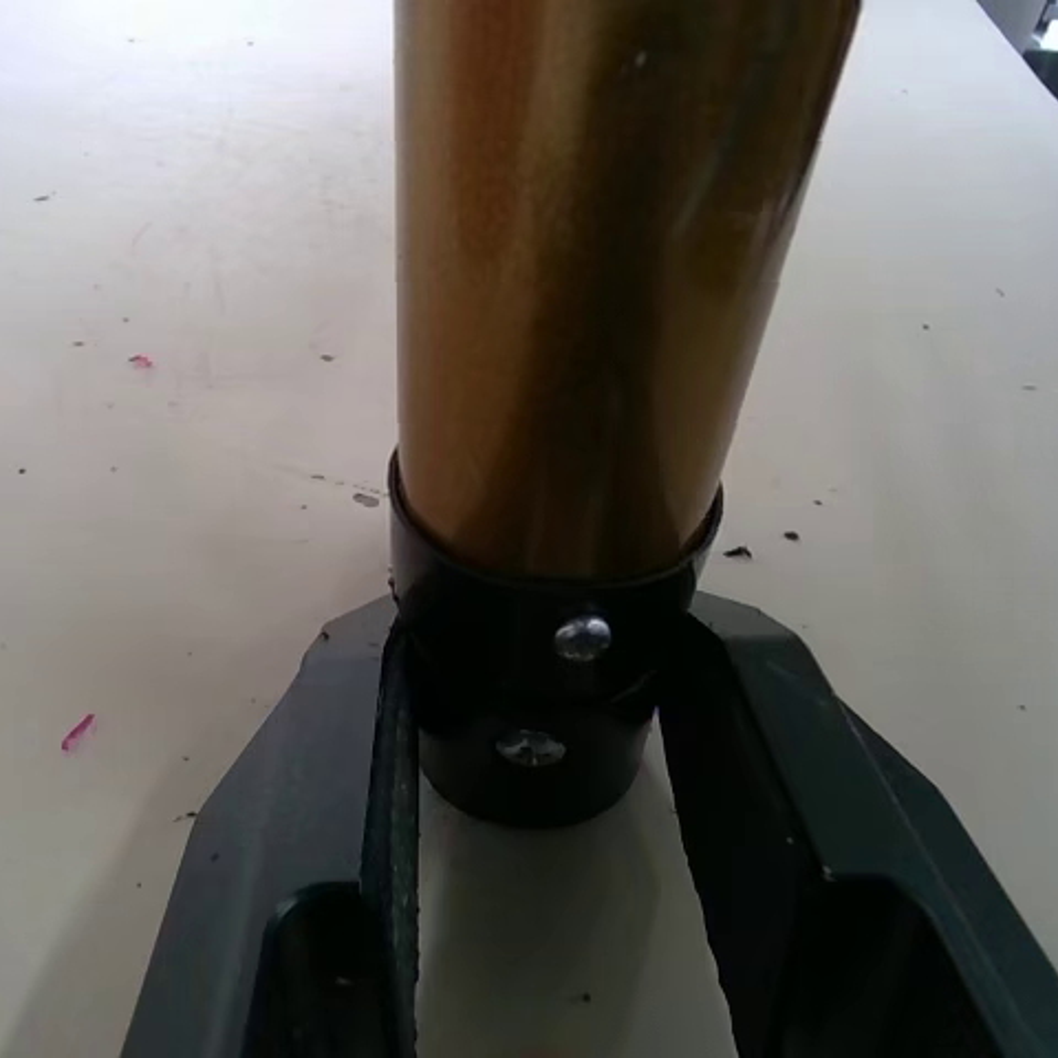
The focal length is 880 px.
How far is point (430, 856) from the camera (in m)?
0.096
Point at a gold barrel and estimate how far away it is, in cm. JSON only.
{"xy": [565, 336], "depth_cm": 5.9}
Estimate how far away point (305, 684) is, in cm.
7.5
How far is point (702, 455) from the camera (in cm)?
6.7
